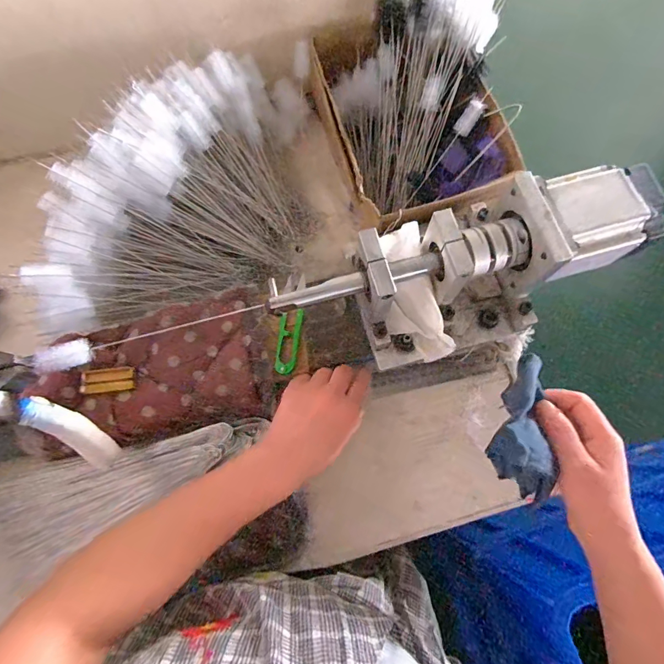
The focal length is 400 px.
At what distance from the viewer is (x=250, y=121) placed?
1.593ft

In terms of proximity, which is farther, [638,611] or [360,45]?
[360,45]

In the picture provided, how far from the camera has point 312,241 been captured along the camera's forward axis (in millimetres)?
525

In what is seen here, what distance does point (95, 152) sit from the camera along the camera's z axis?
15.35 inches

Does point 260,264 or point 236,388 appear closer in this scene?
point 236,388

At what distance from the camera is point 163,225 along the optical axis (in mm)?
453

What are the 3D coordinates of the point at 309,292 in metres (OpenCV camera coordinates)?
(-0.020, -0.035, 0.348)

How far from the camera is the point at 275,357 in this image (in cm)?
42.3

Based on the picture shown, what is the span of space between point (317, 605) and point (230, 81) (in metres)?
0.55

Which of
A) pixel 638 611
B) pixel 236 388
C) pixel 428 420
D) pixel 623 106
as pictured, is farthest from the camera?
pixel 623 106

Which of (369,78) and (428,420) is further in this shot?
(369,78)

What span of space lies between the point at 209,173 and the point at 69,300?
205 millimetres

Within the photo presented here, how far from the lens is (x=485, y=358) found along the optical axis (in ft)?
1.55

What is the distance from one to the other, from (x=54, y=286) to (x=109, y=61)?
1.585 ft

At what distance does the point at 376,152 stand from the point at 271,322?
270 mm

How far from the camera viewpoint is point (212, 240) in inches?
18.79

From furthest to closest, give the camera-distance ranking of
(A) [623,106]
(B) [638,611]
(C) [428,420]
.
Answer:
1. (A) [623,106]
2. (C) [428,420]
3. (B) [638,611]

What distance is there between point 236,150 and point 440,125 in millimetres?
251

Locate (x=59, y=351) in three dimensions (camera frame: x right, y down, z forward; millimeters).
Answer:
(-225, 16, 330)

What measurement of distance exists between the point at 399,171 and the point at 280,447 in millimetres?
363

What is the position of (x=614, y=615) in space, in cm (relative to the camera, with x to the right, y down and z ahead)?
(22.2, 22.2, 31.2)

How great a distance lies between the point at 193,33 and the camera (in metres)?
0.50

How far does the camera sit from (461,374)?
474 millimetres
